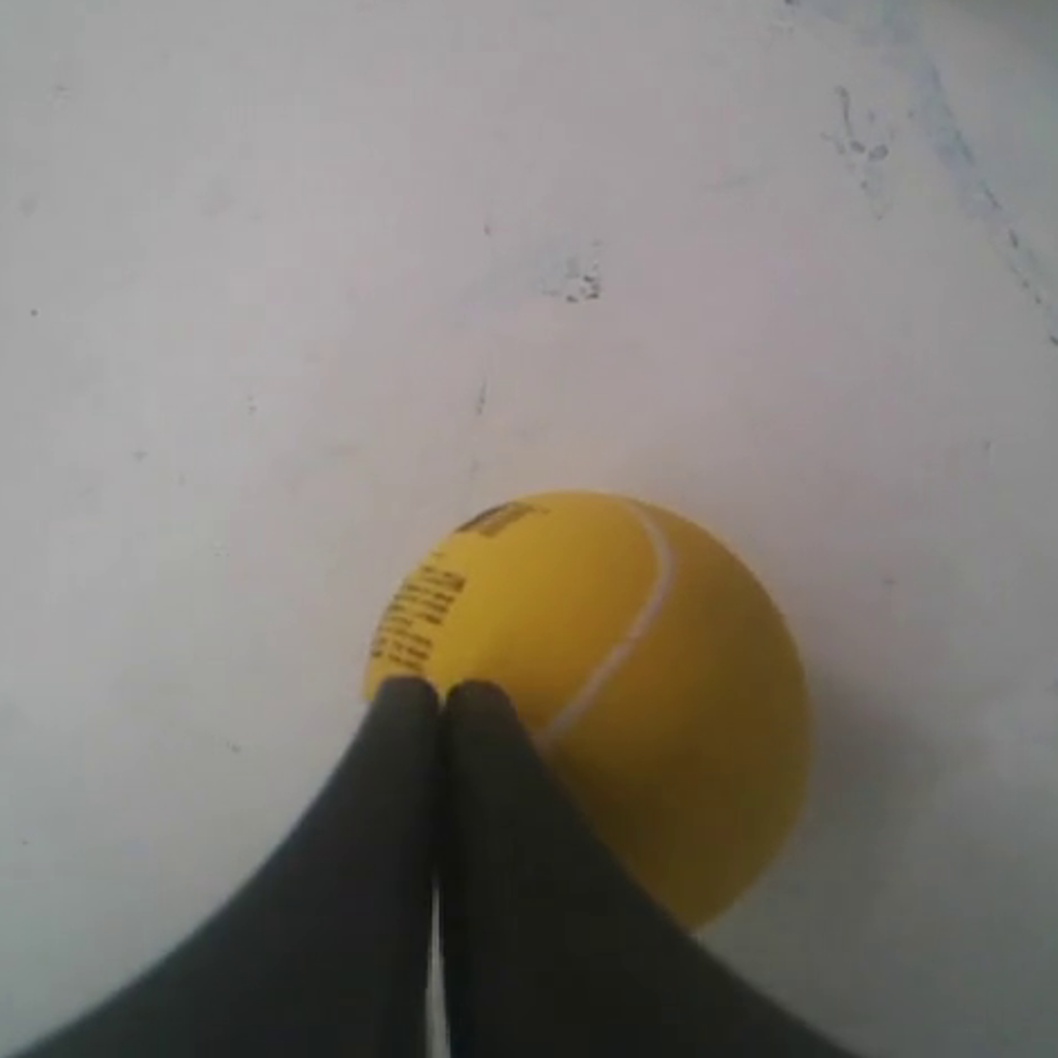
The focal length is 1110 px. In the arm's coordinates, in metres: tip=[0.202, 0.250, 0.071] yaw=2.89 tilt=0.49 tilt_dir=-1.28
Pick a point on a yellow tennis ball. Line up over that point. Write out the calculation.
Yellow tennis ball: at (638, 644)
Where the gripper would land: (534, 691)
Gap right in the picture: about 0.020 m
Gap up in the picture: about 0.013 m
Picture right, in the arm's axes = (cos(yaw), sin(yaw)) = (cos(2.89), sin(2.89)) = (-0.969, 0.249)
Picture up, in the arm's axes = (-sin(yaw), cos(yaw)) = (-0.249, -0.969)
Move = gap right * picture right + gap up * picture up = 0.020 * (-0.969, 0.249) + 0.013 * (-0.249, -0.969) = (-0.023, -0.008) m
Goal = tip + move = (0.202, 0.250) + (-0.023, -0.008) = (0.179, 0.242) m
Distance to move = sqrt((-0.023)^2 + (-0.008)^2) = 0.024 m
Lined up before the move (within 0.02 m)? 0.024 >= 0.02, so no
